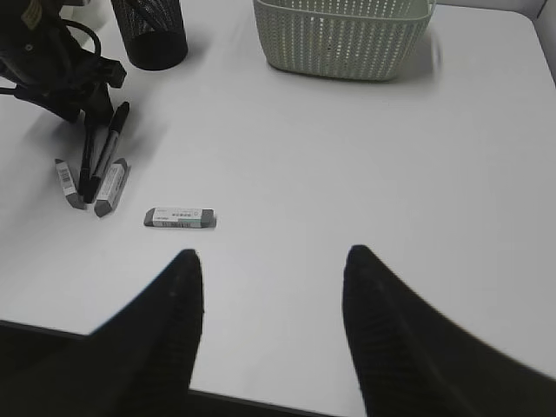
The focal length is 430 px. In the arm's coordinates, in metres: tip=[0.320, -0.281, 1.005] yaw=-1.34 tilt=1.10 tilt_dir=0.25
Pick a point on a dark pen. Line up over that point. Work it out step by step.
Dark pen: at (109, 148)
Where the gripper would land: below the image
Offset right in the image ≈ -0.170 m
Offset up in the image ≈ 0.252 m
Image right, in the arm's axes = (cos(yaw), sin(yaw)) = (cos(-1.34), sin(-1.34)) = (0.229, -0.973)
Image up, in the arm's axes = (-sin(yaw), cos(yaw)) = (0.973, 0.229)
Move = offset right × image right + offset up × image up = -0.170 × (0.229, -0.973) + 0.252 × (0.973, 0.229) = (0.206, 0.223) m
Goal = tip + move = (0.320, -0.281) + (0.206, 0.223) = (0.526, -0.058) m
Distance to move = √(0.206² + 0.223²) = 0.304 m
Already lined up (within 0.02 m)? 0.304 ≥ 0.02, so no
